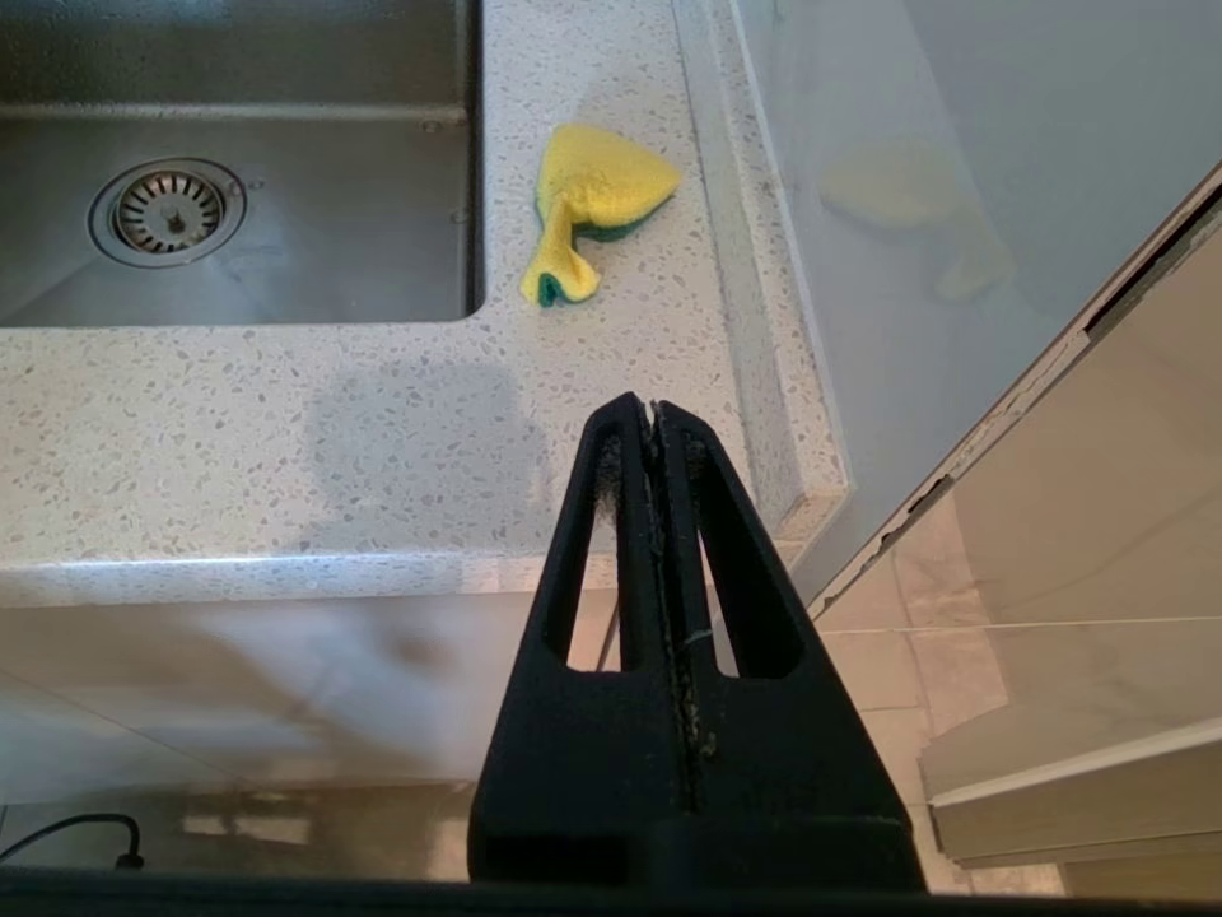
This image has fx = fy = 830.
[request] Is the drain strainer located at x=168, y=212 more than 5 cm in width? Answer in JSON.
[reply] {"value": true}
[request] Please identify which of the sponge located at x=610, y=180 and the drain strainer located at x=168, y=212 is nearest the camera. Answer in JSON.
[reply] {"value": "sponge"}
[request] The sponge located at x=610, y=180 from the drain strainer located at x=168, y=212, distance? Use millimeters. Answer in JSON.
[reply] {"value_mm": 438}
